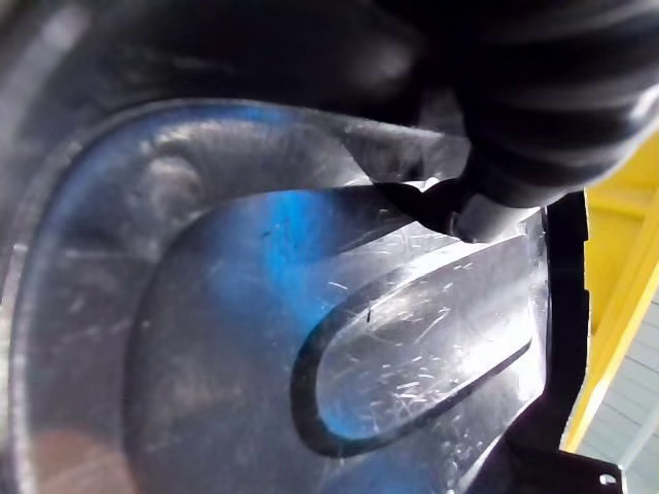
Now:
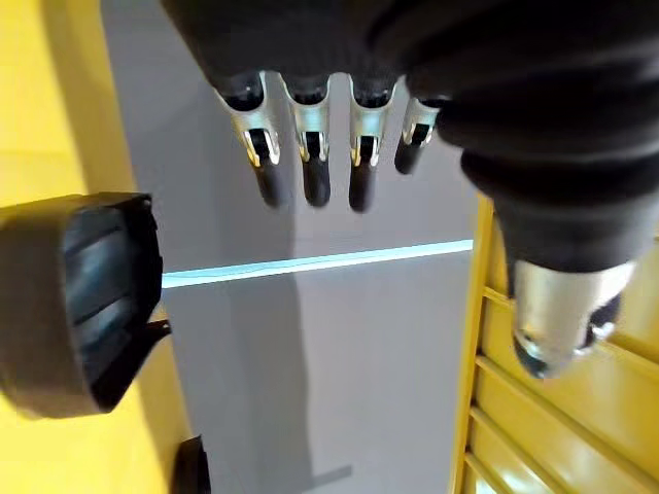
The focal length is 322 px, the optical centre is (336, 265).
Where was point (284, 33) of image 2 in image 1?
on the gripper
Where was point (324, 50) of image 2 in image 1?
on the gripper
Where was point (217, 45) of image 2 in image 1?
on the gripper
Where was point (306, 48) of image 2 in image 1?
on the gripper
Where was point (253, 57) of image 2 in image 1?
on the gripper
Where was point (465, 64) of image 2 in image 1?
on the gripper
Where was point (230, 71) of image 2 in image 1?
on the gripper
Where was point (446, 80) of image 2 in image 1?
on the gripper
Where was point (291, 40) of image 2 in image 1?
on the gripper
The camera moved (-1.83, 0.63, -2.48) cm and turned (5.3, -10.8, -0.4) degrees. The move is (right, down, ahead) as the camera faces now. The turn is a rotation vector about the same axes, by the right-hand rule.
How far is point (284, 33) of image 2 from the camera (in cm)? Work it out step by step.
Same point in image 1: it moves with the camera, so can't triangulate
Estimated depth ≈ 6.2 cm
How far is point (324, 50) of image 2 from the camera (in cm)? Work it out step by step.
Same point in image 1: it moves with the camera, so can't triangulate
Estimated depth ≈ 6.4 cm
